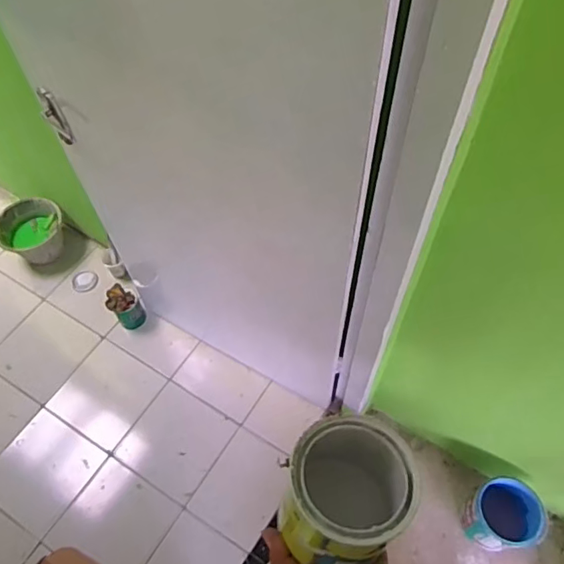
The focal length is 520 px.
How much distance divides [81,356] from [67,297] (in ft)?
0.89

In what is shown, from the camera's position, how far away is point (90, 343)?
6.500ft

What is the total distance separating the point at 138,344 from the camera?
1996mm

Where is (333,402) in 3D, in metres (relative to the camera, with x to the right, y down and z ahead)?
(0.174, 0.410, 1.745)

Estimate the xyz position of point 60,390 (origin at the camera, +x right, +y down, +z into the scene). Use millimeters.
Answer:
(-812, 400, 1908)

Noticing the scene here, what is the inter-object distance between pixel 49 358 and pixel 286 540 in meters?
1.76

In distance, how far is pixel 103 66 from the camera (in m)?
1.12

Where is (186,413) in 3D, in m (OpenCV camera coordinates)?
(-0.339, 0.467, 1.836)

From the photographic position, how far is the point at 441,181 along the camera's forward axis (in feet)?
2.50

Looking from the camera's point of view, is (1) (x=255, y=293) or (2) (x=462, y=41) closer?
(2) (x=462, y=41)

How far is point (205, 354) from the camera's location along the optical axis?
1.93 meters

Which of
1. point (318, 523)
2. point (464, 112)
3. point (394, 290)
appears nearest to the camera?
point (318, 523)

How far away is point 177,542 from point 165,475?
0.701 feet

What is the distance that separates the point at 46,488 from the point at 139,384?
0.45 meters

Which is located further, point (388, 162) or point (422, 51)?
point (388, 162)

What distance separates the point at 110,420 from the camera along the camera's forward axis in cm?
189.5

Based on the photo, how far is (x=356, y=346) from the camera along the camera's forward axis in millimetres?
1331

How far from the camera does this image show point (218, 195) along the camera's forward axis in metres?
1.27

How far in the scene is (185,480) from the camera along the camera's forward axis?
5.603ft

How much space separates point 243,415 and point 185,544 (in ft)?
1.44

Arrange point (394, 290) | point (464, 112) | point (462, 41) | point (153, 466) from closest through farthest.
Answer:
point (462, 41)
point (464, 112)
point (394, 290)
point (153, 466)

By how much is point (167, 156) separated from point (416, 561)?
1.36 meters

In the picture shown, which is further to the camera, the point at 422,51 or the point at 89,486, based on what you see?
the point at 89,486
